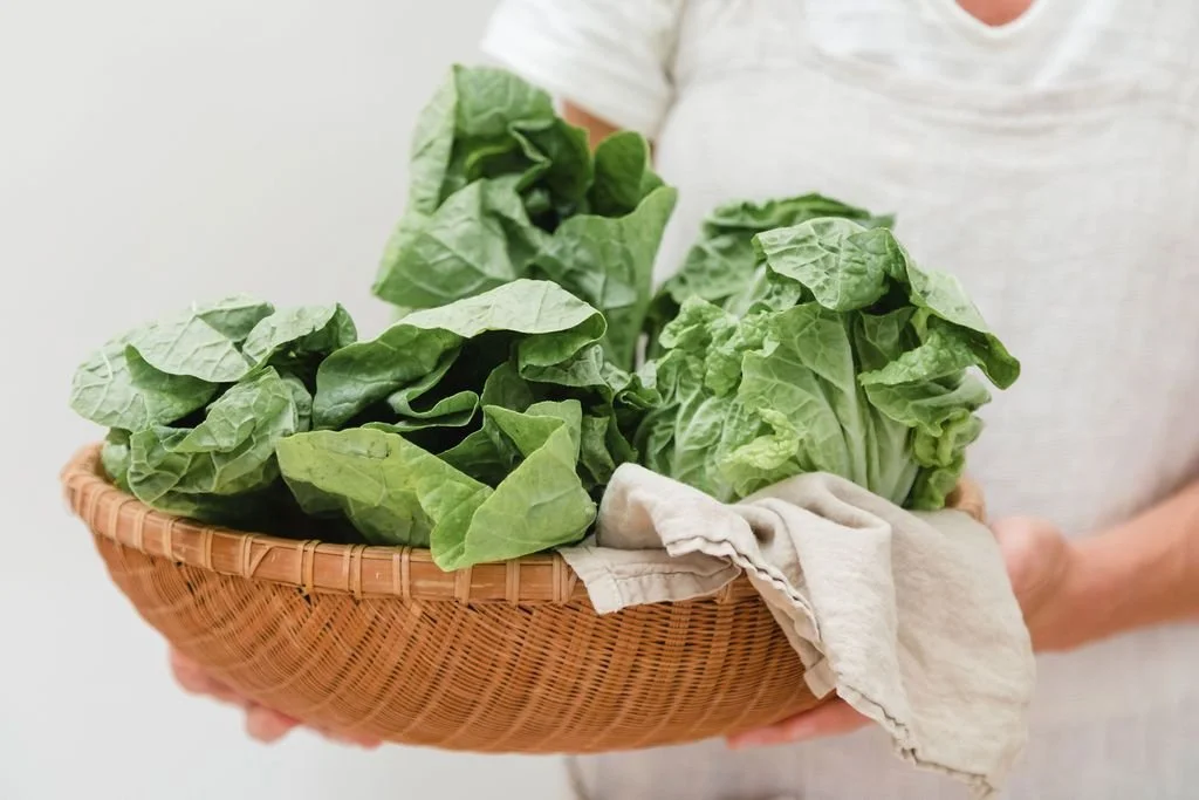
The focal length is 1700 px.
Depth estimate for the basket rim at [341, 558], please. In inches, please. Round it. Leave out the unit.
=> 30
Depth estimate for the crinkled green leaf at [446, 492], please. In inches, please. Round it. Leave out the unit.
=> 30
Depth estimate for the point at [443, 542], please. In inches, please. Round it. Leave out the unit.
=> 30
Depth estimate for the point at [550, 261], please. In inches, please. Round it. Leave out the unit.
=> 38
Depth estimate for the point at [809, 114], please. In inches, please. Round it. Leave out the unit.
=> 42
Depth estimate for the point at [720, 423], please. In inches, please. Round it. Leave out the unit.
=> 34
